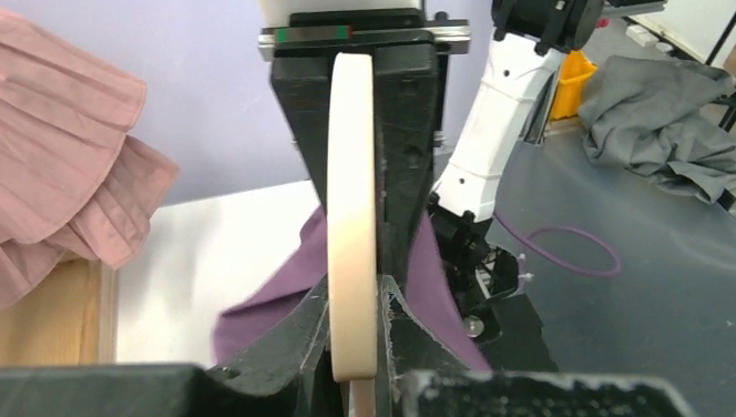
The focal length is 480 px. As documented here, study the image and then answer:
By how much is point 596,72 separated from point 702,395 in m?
0.539

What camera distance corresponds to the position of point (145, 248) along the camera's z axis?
71.9cm

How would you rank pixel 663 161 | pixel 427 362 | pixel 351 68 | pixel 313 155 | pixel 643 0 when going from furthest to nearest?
pixel 643 0, pixel 663 161, pixel 313 155, pixel 351 68, pixel 427 362

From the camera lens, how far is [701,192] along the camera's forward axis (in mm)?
749

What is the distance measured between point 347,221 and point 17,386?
55mm

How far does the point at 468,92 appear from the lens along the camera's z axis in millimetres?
822

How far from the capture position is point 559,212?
2.421ft

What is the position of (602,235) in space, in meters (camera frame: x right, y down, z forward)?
(0.349, 0.041, 0.703)

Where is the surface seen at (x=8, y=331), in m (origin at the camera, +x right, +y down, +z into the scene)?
(-0.467, 0.159, 0.622)

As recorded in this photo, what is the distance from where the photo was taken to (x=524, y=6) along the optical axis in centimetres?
45.2

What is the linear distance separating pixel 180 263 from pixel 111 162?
0.241m

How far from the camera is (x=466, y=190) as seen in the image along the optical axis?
1.723 feet

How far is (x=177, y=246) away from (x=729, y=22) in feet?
8.843

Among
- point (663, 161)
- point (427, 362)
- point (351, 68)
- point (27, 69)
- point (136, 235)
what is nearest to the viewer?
point (427, 362)

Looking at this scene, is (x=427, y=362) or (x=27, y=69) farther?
(x=27, y=69)

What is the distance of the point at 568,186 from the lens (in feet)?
2.550

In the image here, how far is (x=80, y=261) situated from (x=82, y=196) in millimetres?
274

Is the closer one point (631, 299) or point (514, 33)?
point (514, 33)

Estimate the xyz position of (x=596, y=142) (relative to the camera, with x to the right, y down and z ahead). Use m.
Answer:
(0.385, -0.110, 0.800)

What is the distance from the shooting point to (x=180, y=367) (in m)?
0.034

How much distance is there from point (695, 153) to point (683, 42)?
2.289 m

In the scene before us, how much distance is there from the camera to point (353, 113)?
9.3cm

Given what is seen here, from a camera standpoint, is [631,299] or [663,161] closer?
[631,299]
